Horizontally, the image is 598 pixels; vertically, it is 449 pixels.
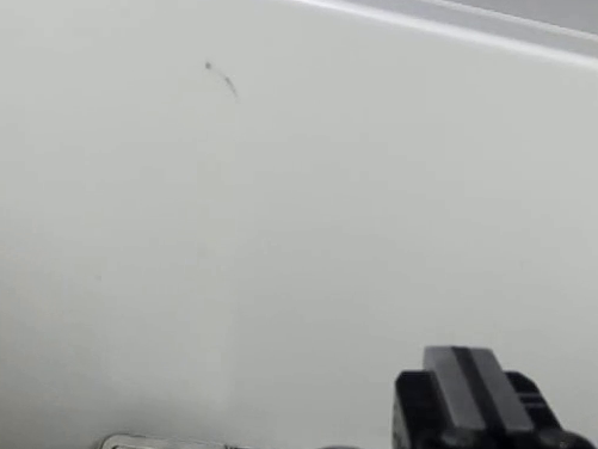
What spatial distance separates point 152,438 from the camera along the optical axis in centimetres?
49.6

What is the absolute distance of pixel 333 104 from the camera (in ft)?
1.284

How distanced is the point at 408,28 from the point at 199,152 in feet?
0.370

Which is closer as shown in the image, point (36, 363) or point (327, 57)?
point (327, 57)

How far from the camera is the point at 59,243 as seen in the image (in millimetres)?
419

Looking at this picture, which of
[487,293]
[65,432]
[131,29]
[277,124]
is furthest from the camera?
[65,432]

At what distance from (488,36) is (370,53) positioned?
5.5cm

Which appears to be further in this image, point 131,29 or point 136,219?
point 136,219

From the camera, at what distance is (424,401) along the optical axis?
5.80 inches

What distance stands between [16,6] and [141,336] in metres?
0.185

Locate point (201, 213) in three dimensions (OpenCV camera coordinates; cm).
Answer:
(-4.9, -0.5, 41.6)

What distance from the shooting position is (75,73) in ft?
1.226

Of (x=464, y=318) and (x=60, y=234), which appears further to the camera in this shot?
(x=464, y=318)

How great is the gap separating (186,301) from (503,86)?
19.7 centimetres

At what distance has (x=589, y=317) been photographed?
0.472 metres

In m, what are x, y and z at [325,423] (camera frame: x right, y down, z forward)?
(0.017, 0.125, 0.502)

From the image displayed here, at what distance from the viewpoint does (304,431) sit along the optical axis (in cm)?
50.4

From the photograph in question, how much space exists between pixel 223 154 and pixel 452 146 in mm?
112

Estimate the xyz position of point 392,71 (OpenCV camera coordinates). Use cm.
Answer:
(4.3, -7.0, 38.5)

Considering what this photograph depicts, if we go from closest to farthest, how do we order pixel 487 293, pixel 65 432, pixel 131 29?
pixel 131 29
pixel 487 293
pixel 65 432

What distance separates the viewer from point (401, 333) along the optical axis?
0.467 meters

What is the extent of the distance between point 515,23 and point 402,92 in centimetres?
7.2

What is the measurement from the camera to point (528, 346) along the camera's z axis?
481 mm
